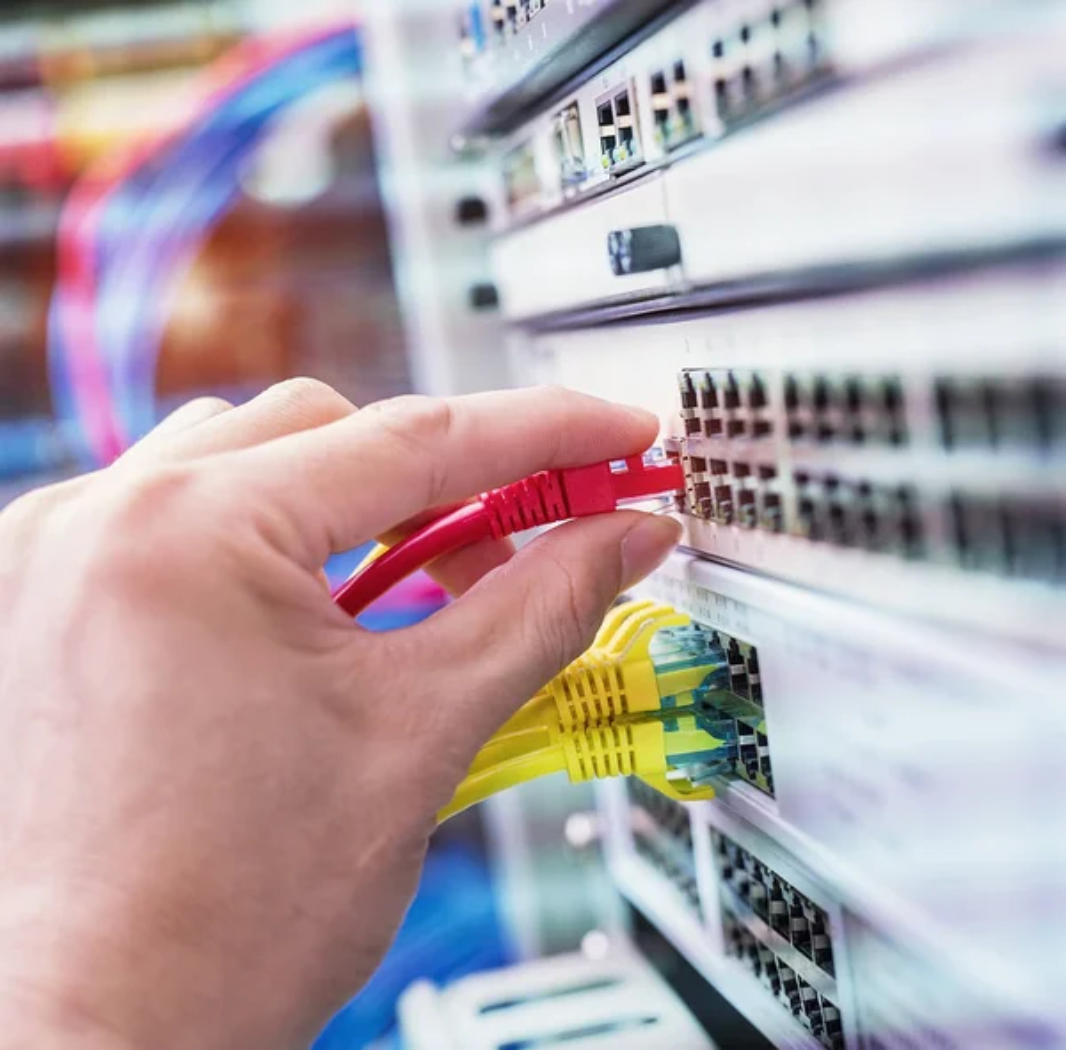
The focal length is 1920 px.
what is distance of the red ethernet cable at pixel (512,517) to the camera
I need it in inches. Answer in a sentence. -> Its depth is about 13.8 inches.
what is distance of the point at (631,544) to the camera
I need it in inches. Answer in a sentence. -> Its depth is about 13.4 inches.
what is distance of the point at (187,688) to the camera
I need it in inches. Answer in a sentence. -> Its depth is about 11.8 inches.
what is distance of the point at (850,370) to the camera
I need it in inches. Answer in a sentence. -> Its depth is about 11.5 inches.
